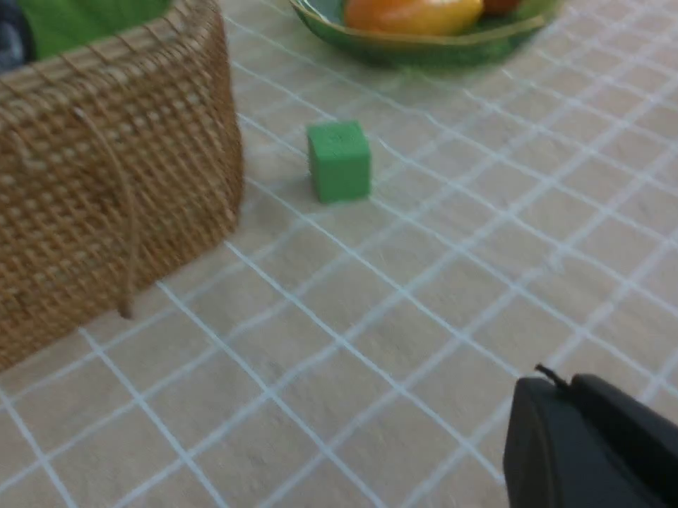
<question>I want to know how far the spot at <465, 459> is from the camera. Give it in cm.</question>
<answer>28.0 centimetres</answer>
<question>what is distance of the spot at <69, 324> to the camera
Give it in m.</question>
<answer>0.327 metres</answer>
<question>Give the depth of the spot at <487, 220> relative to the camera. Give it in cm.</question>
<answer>41.1 centimetres</answer>
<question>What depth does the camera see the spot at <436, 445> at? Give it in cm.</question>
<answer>28.5 centimetres</answer>
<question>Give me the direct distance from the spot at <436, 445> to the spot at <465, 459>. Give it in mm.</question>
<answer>13 millimetres</answer>
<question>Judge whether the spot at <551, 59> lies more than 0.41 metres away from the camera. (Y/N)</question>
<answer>Y</answer>
